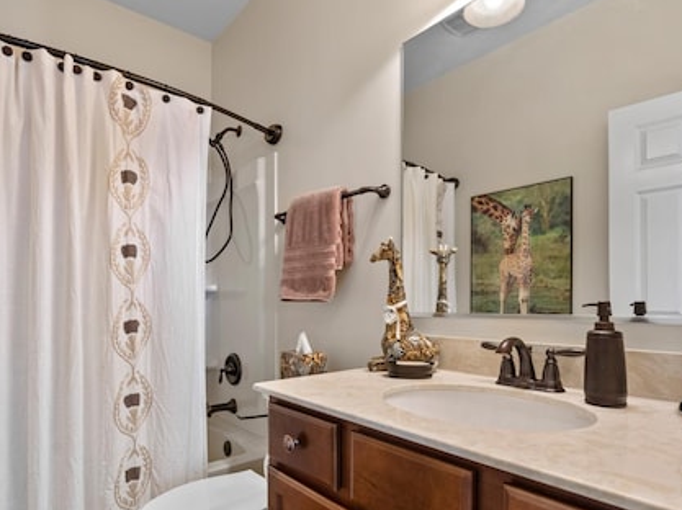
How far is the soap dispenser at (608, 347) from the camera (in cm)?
79.4
